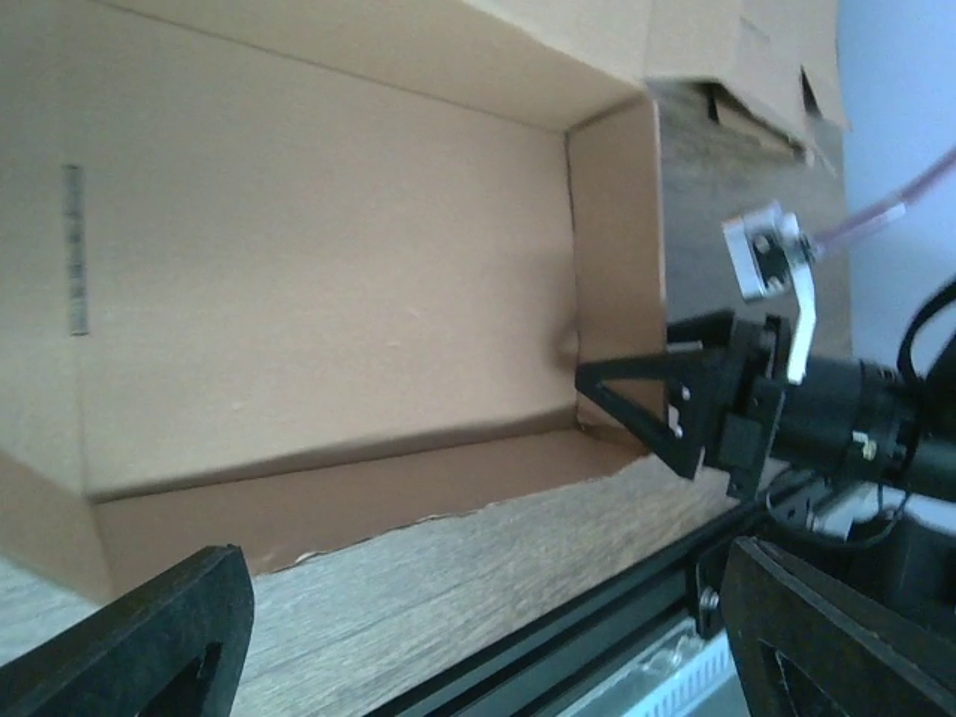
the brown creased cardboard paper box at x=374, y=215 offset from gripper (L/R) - Left: 0.05 m.
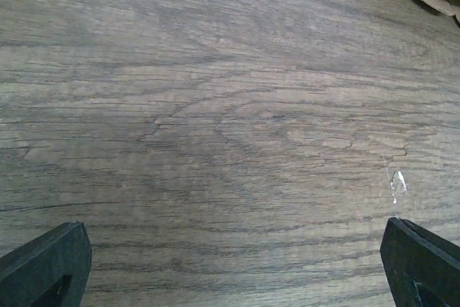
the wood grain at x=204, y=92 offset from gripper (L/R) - Left: 0.02 m.
